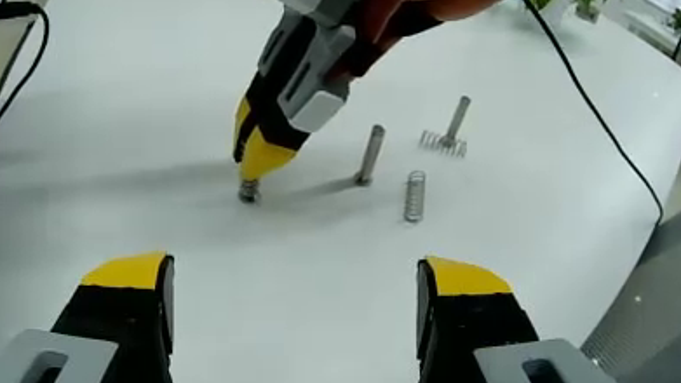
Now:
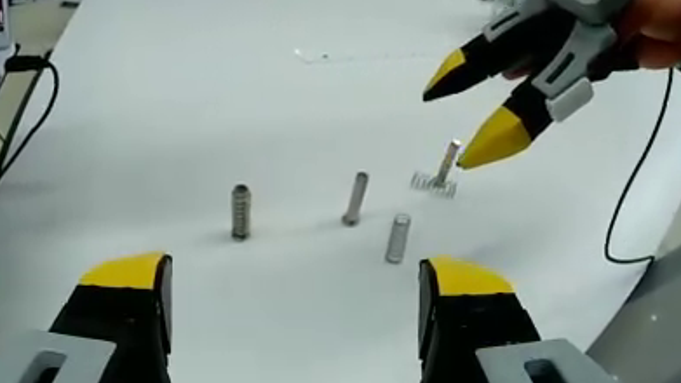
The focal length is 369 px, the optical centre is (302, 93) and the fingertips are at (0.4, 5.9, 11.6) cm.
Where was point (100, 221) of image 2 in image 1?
[89, 189]
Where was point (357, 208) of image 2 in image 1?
[371, 166]
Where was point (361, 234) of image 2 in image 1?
[374, 194]
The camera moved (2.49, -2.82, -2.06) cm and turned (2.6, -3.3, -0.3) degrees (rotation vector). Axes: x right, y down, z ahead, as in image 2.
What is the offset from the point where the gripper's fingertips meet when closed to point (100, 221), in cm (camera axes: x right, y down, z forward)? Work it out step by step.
In image 1: (89, 189)
Lens distortion: too large to triangulate
Depth ~ 28.9 cm
Right of the camera ~ -18.7 cm
Down from the camera ~ 11.9 cm
From the fingertips = (right, down, depth) - fingertips = (-18.7, 11.9, 28.9) - (0.4, 5.9, 11.6) = (-19.1, 6.0, 17.3) cm
If I closed now, would that point be between the fingertips? no
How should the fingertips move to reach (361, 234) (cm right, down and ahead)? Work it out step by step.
In image 1: (374, 194)
Lens distortion: small
With the camera's turn undone = (374, 194) rotated by (-2.6, 3.3, 0.3) degrees = (397, 214)
Disparity in x = 397 - 361 = 36 px
Pixels from centre = 397 - 302 = 95 px
Depth = (focal length * move right - pixels from centre * move ahead) / disparity = (369 * 2.49 - 95 * (-2.06)) / 36 = (918.81 - (-195.7)) / 36 = 1114.51 / 36 = 31.0 cm
Right of the camera ~ 5.3 cm
Down from the camera ~ 12.6 cm
From the fingertips = (right, down, depth) - fingertips = (5.3, 12.6, 31.0) - (0.4, 5.9, 11.6) = (4.9, 6.7, 19.4) cm
If I closed now, would that point be between the fingertips? no
